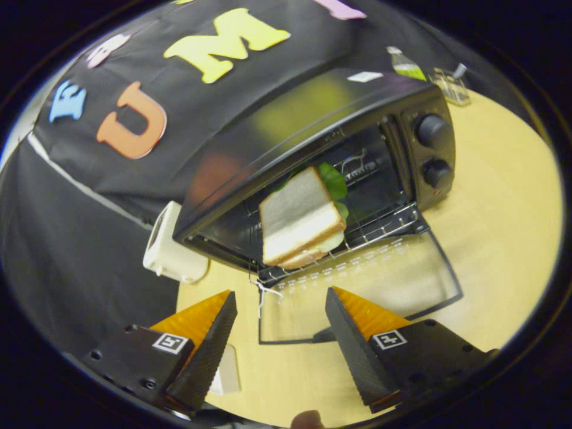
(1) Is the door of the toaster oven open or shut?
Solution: Open
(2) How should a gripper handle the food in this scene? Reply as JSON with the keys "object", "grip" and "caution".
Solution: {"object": "sandwich", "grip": "hold it gently across the bread so the layers stay together", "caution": "do not squash the bread or catch it on the wire rack"}
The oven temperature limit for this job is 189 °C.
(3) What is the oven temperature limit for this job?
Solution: The oven temperature limit for this job is 189 °C.
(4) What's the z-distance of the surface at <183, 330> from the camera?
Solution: I'd estimate 75 mm.
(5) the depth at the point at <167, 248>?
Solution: 397 mm or so.
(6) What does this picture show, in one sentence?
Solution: A two-jawed gripper faces a black toaster oven with a sandwich inside, on a light yellow table in front of a black cloth with colourful letters.
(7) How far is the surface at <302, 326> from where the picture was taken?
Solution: About 235 mm.
